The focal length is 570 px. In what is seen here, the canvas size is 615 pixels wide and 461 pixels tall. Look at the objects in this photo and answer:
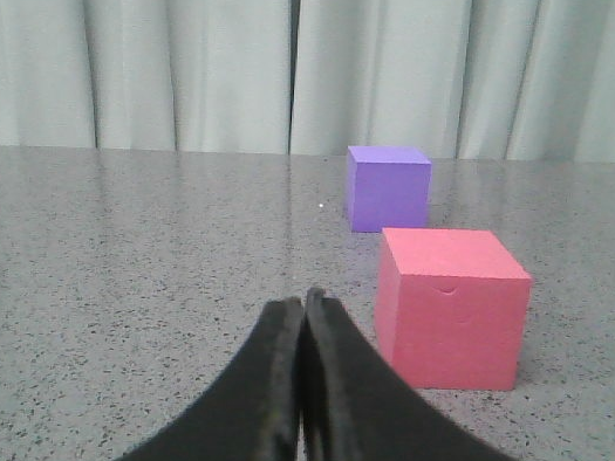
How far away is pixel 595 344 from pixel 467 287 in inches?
4.50

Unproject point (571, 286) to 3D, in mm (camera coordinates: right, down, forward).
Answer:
(179, 37, 396)

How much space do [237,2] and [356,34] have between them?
0.147 m

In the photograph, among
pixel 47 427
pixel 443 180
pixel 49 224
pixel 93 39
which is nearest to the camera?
pixel 47 427

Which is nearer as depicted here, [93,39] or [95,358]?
[95,358]

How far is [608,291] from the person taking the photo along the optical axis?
0.388 metres

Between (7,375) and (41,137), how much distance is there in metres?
0.497

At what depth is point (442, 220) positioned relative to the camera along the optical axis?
509 millimetres

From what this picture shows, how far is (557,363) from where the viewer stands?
308mm

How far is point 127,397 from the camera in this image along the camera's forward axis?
0.882 ft

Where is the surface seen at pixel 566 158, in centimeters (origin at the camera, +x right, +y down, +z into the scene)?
(33.5, -9.4, 74.8)

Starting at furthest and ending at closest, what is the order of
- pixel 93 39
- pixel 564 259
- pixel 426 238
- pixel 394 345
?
pixel 93 39, pixel 564 259, pixel 426 238, pixel 394 345

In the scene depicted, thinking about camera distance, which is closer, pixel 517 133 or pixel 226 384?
pixel 226 384

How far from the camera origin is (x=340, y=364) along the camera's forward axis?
0.090m

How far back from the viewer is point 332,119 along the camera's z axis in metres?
0.720

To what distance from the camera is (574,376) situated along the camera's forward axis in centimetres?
29.7

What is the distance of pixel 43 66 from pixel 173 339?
497mm

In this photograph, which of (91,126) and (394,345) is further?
(91,126)

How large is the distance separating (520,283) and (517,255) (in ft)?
0.624

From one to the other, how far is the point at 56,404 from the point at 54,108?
52.1 cm

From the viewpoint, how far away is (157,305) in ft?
1.144

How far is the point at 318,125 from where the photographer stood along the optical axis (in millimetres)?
715

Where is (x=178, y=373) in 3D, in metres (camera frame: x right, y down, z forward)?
(-0.064, 0.071, 0.287)
